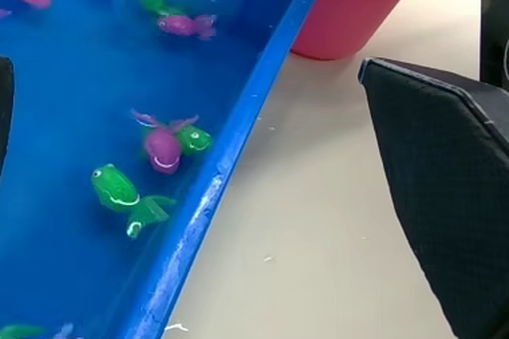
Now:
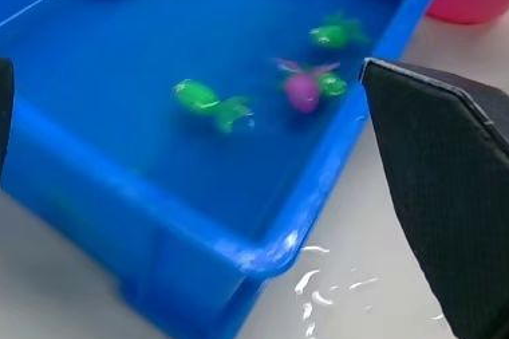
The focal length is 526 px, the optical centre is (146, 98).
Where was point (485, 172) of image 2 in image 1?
on the gripper
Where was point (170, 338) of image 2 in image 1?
out of view
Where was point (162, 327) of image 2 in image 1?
out of view
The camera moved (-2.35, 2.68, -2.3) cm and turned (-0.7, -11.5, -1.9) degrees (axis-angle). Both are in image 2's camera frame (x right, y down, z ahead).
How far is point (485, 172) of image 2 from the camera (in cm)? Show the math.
Same point in image 1: it moves with the camera, so can't triangulate
Depth ≈ 6.5 cm
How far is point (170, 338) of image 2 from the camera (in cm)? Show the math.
Same point in image 1: out of view, so can't triangulate
Depth ≈ 20.0 cm
